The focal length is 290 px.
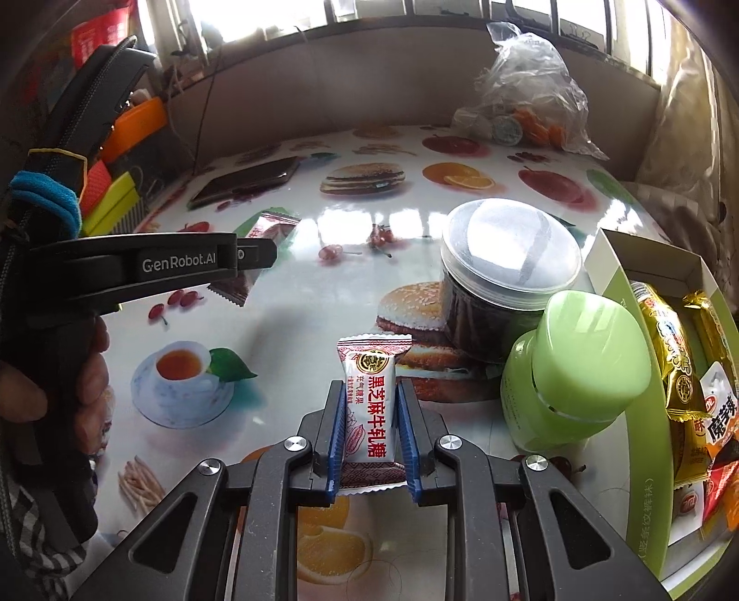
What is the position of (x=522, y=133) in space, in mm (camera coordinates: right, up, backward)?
(230, 269, -314)

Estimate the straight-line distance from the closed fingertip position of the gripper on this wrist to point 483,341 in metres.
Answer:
0.062

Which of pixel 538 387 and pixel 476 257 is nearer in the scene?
pixel 538 387

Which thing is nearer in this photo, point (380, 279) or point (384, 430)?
point (384, 430)

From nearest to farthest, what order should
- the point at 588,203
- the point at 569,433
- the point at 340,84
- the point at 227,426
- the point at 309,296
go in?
1. the point at 569,433
2. the point at 227,426
3. the point at 309,296
4. the point at 588,203
5. the point at 340,84

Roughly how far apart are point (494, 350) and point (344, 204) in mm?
197

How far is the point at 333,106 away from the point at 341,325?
47.0 cm

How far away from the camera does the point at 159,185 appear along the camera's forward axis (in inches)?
17.94

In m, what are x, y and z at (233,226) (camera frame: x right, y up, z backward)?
(-0.145, 0.094, -0.271)

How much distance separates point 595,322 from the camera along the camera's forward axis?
0.079 m

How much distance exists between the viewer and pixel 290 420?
139 mm

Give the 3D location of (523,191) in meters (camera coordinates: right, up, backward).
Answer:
(0.163, 0.129, -0.245)

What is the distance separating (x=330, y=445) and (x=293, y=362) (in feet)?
0.300

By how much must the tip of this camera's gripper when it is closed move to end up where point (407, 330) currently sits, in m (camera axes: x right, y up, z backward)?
(0.022, 0.027, -0.035)

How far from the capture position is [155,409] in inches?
5.90

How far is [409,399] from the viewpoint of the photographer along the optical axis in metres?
0.102

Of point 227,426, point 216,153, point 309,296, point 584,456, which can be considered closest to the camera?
point 584,456

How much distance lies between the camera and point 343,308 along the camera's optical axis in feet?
0.595

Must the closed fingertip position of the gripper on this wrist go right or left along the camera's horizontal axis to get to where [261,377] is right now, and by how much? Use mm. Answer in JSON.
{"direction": "left", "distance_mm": 65}

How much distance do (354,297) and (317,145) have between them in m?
0.344

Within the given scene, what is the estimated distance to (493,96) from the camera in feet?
0.954

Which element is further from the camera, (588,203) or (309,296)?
(588,203)

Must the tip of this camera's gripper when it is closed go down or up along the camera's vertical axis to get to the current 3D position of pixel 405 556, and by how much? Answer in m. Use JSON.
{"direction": "down", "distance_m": 0.071}

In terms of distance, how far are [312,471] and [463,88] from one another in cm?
56.9

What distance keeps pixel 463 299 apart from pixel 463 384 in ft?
0.146

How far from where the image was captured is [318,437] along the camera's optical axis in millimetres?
81

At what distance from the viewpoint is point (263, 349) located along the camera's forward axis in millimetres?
170
